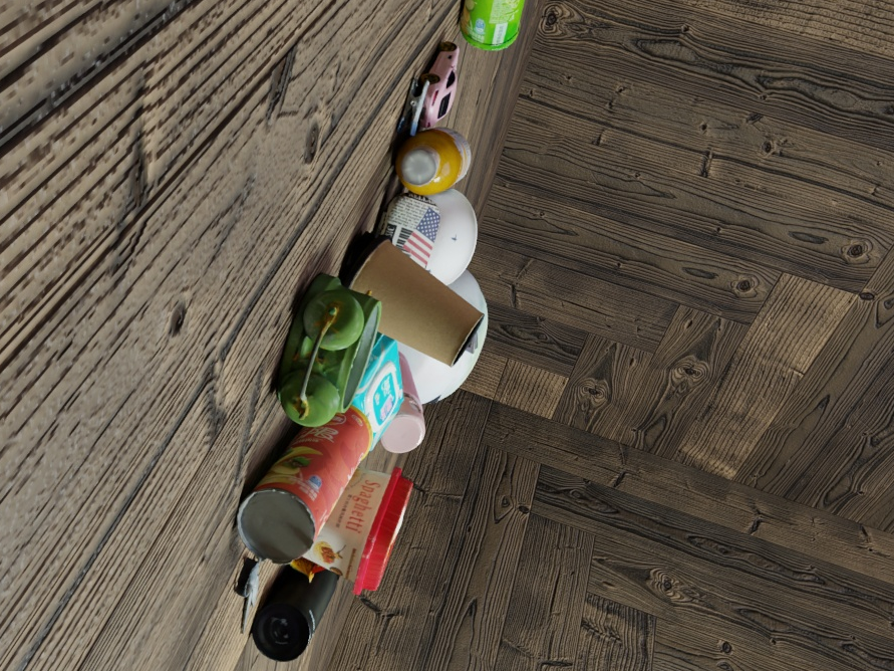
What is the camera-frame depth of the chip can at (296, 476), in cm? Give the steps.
Opposite edges: (363, 416), (251, 553)
Actual size across the line of sight ≈ 16.3 cm
Size in the image = √((363 - 251)² + (553 - 416)²) = 177 px
Focal length ≈ 920 px
Depth = focal length × actual size / size in the image = 920 × 16.3 / 177 = 84.7 cm
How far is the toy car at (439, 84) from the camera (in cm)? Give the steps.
Opposite edges: (443, 41), (436, 126)
Actual size across the line of sight ≈ 9.1 cm
Size in the image = √((443 - 436)² + (126 - 41)²) = 85 px
Depth = focal length × actual size / size in the image = 920 × 9.1 / 85 = 98.5 cm
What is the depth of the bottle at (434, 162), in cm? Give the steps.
Opposite edges: (395, 161), (471, 161)
Actual size across the line of sight ≈ 8.2 cm
Size in the image = 471 - 395 = 76 px
Depth = focal length × actual size / size in the image = 920 × 8.2 / 76 = 99.3 cm
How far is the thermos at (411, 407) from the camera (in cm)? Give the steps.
Opposite edges: (406, 357), (386, 450)
Actual size across the line of sight ≈ 12.1 cm
Size in the image = √((406 - 386)² + (450 - 357)²) = 95 px
Depth = focal length × actual size / size in the image = 920 × 12.1 / 95 = 117.2 cm
